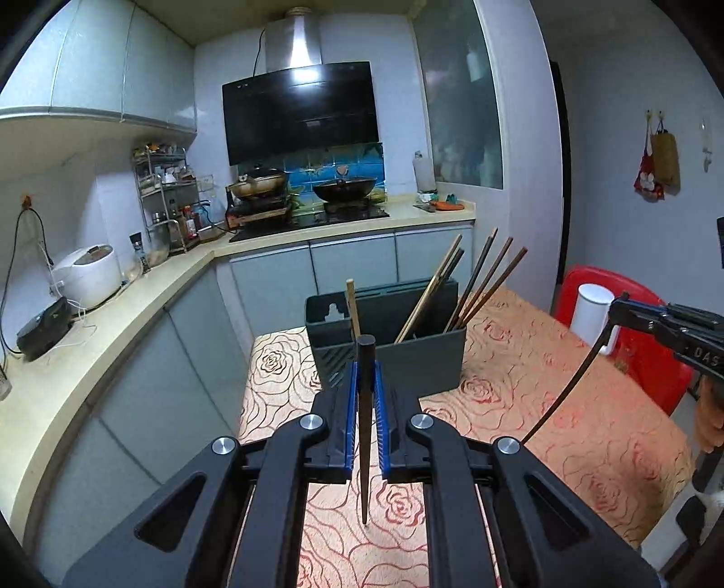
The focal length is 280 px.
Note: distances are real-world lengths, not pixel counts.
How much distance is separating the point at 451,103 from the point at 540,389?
4.424 feet

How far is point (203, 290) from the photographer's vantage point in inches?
38.62

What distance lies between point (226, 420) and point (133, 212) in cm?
104.7

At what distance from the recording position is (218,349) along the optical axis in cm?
104.8

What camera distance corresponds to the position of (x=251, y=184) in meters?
1.145

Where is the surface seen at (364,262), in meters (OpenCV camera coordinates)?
(0.011, -0.165, 1.202)

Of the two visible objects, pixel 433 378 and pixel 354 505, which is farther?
pixel 433 378

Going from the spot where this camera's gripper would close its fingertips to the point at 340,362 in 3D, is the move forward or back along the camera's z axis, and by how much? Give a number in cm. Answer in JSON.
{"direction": "forward", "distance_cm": 21.9}

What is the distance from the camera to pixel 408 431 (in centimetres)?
7.6

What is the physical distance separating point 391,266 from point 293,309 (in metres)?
0.486

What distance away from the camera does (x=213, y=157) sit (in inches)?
53.45

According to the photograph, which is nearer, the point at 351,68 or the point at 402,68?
the point at 351,68

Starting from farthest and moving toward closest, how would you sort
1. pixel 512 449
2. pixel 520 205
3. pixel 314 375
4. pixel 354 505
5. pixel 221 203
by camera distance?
1. pixel 221 203
2. pixel 520 205
3. pixel 314 375
4. pixel 354 505
5. pixel 512 449

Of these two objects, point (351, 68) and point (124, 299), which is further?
point (351, 68)

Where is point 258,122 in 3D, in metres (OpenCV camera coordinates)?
(-0.562, -0.969, 1.224)

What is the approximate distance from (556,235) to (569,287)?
284mm

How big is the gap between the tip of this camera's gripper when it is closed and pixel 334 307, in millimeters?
265

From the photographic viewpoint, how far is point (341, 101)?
1240mm

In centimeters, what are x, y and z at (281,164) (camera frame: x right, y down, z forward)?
(-46.9, -79.5, 145.6)

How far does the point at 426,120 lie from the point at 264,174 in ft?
3.377

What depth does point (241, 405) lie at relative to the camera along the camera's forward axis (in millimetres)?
1145

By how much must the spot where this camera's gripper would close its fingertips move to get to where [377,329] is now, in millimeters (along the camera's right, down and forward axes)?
(22, 6, 252)

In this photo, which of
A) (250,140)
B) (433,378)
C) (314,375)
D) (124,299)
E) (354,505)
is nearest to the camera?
(354,505)

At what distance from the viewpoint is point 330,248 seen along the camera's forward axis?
1.156 metres

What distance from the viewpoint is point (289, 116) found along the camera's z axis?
123.8 centimetres

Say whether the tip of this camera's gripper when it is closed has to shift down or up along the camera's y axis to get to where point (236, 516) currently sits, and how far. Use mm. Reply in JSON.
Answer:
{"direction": "down", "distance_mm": 23}

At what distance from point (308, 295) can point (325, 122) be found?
0.942m
